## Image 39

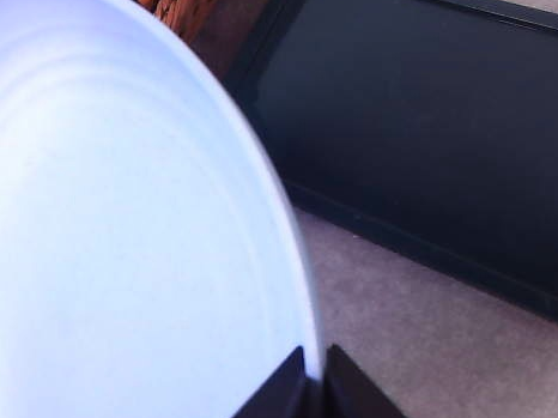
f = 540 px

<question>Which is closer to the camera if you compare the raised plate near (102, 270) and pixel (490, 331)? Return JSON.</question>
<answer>{"estimate": "raised plate near (102, 270)"}</answer>
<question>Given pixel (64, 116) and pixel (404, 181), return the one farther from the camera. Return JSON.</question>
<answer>{"estimate": "pixel (404, 181)"}</answer>
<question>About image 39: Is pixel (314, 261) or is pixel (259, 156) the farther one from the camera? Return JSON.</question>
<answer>{"estimate": "pixel (314, 261)"}</answer>
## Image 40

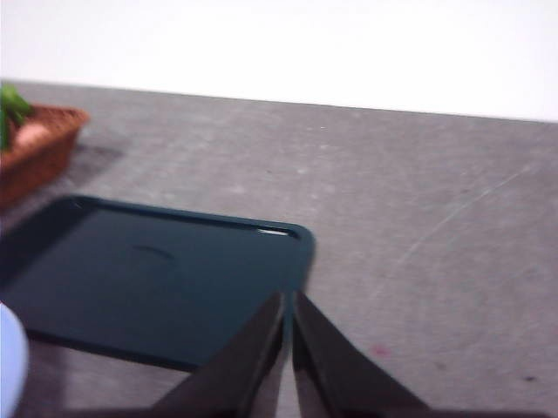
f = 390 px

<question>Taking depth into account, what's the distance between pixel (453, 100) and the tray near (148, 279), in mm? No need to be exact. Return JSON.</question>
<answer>{"estimate_mm": 579}</answer>
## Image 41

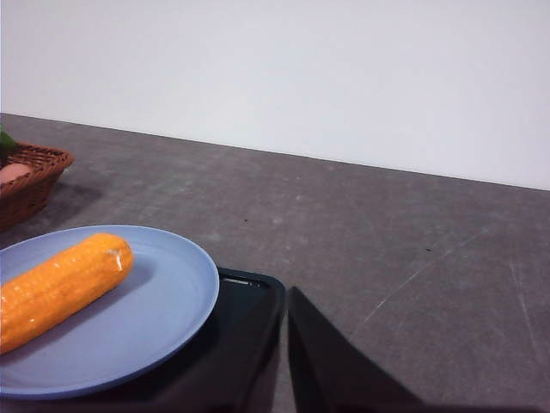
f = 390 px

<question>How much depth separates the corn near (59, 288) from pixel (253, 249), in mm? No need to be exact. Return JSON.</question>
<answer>{"estimate_mm": 155}</answer>
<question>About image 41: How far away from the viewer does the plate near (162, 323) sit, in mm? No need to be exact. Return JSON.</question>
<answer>{"estimate_mm": 305}</answer>
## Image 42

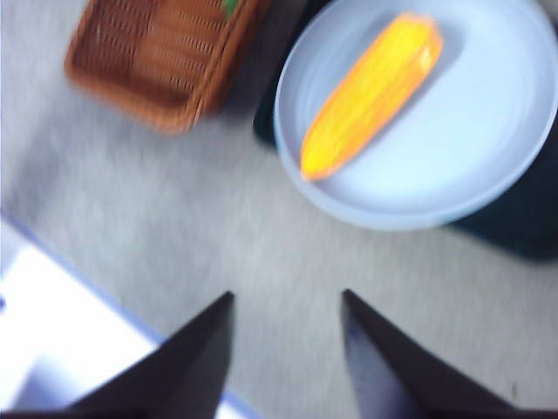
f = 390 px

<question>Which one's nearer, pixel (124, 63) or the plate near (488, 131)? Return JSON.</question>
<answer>{"estimate": "plate near (488, 131)"}</answer>
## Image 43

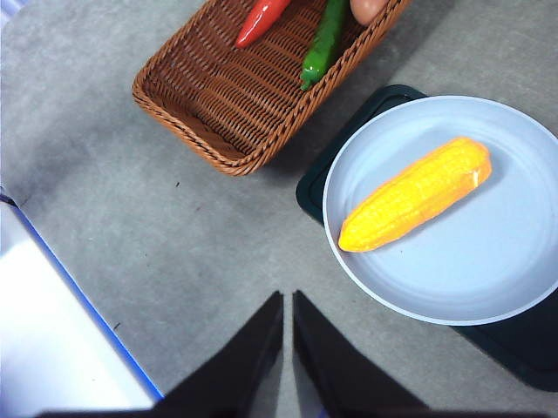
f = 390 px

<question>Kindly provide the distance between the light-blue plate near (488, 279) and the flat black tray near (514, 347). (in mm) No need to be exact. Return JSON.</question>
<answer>{"estimate_mm": 52}</answer>
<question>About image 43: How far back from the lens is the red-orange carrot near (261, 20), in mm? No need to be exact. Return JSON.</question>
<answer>{"estimate_mm": 439}</answer>
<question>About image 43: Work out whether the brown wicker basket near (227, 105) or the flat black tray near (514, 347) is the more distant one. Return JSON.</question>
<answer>{"estimate": "brown wicker basket"}</answer>
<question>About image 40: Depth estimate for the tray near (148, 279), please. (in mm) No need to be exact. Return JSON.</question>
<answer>{"estimate_mm": 307}</answer>
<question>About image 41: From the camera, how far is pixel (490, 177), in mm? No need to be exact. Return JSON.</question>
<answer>{"estimate_mm": 699}</answer>
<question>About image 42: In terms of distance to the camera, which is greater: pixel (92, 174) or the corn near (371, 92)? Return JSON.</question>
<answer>{"estimate": "pixel (92, 174)"}</answer>
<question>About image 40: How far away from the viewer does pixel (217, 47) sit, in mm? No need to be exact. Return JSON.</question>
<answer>{"estimate_mm": 704}</answer>
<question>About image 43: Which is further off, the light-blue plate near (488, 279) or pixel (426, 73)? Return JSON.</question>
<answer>{"estimate": "pixel (426, 73)"}</answer>
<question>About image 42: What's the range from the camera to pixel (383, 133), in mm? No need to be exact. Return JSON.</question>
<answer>{"estimate_mm": 310}</answer>
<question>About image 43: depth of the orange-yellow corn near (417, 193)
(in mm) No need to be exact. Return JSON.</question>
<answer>{"estimate_mm": 305}</answer>
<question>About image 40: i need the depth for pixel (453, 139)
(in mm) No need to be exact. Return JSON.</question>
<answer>{"estimate_mm": 575}</answer>
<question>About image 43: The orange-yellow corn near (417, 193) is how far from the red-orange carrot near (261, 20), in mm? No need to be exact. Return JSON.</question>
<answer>{"estimate_mm": 272}</answer>
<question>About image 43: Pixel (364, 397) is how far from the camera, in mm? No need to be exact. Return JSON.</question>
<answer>{"estimate_mm": 67}</answer>
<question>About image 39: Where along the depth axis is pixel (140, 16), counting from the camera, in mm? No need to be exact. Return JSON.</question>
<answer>{"estimate_mm": 132}</answer>
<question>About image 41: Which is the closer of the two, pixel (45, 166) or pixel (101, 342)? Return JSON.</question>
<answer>{"estimate": "pixel (101, 342)"}</answer>
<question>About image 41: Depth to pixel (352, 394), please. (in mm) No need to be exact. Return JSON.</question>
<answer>{"estimate_mm": 67}</answer>
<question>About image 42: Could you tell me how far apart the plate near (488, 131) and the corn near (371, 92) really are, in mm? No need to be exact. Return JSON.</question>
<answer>{"estimate_mm": 89}</answer>
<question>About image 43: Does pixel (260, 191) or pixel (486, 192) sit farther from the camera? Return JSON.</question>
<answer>{"estimate": "pixel (260, 191)"}</answer>
